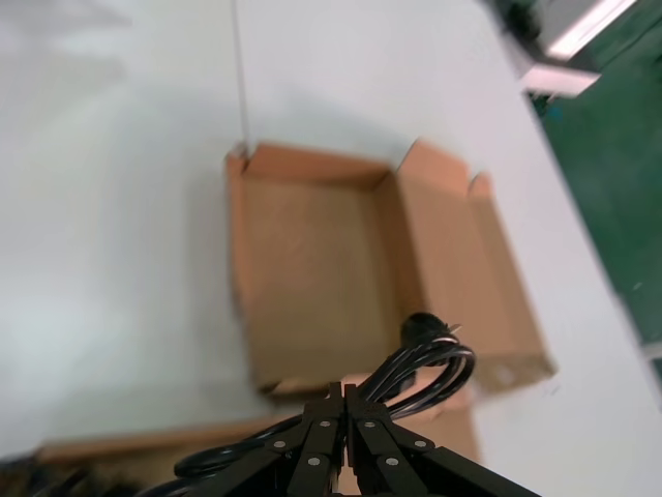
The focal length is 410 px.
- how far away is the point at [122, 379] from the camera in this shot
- roughly 33.3 cm
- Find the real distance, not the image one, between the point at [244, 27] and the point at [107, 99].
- roughly 23.0 cm
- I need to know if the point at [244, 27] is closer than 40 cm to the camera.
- no
